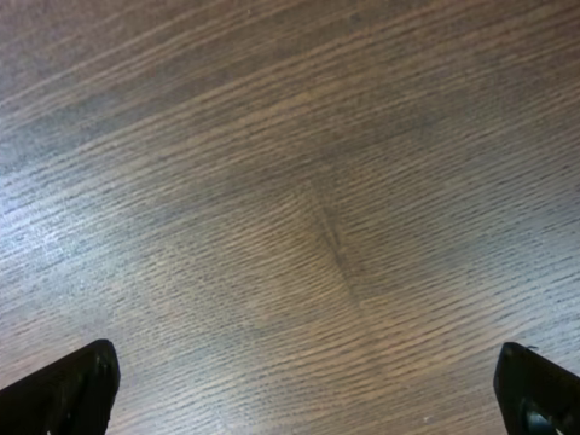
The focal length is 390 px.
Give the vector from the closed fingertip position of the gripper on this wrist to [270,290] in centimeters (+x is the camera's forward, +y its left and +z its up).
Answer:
(6.9, 1.2, 0.4)

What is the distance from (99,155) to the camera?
15.2 centimetres

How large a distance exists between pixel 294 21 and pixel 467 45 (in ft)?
0.21

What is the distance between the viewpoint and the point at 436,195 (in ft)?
0.51

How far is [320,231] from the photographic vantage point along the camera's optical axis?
158mm

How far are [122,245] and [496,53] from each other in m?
0.16

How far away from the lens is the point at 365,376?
0.17 metres

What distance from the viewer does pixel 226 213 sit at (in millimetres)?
157

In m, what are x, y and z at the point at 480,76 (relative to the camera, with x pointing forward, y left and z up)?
(0.144, -0.072, 0.053)

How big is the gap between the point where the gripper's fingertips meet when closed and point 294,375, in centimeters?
8.6

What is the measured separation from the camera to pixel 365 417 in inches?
7.03

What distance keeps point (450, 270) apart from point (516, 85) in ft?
0.25

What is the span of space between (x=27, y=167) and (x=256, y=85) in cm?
9.3

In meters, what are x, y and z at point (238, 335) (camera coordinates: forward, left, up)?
(0.169, 0.022, -0.050)

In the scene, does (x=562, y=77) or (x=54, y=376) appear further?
(x=562, y=77)

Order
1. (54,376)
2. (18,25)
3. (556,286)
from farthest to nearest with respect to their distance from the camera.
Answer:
(556,286), (18,25), (54,376)

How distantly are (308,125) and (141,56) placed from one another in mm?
65

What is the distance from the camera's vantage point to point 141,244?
160 mm

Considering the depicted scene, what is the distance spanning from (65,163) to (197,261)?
0.204 feet

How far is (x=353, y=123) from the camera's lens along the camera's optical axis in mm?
148

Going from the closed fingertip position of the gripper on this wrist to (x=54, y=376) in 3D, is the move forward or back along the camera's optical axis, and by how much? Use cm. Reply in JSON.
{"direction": "back", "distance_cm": 2.0}

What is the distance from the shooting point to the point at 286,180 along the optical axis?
0.503ft

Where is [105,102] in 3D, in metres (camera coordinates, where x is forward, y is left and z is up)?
(0.147, 0.068, 0.043)

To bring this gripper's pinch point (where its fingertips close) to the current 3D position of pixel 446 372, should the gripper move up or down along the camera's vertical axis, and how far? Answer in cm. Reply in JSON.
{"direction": "down", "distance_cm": 3.5}

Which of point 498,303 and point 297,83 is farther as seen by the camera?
point 498,303

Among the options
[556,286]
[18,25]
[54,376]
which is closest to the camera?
[54,376]

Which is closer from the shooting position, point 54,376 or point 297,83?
point 54,376
